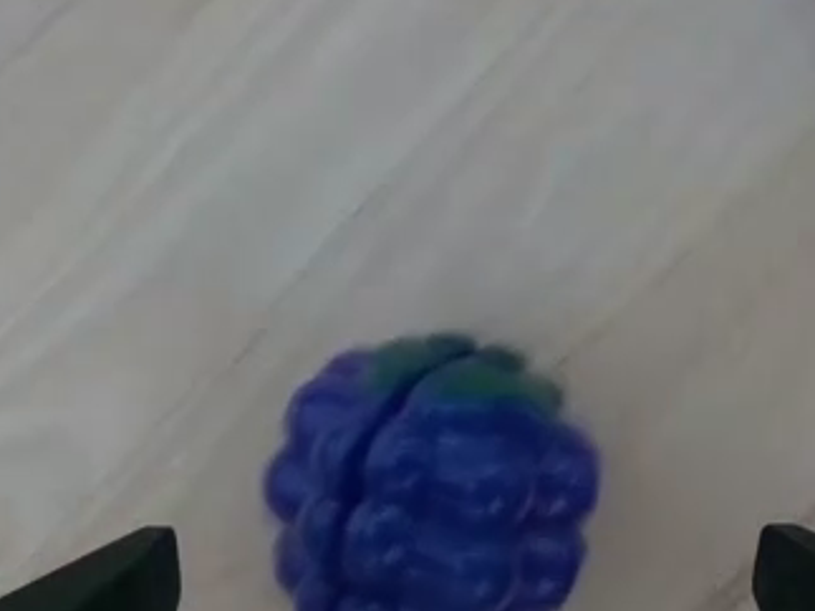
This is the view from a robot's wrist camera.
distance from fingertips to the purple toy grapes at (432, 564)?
0.6 cm

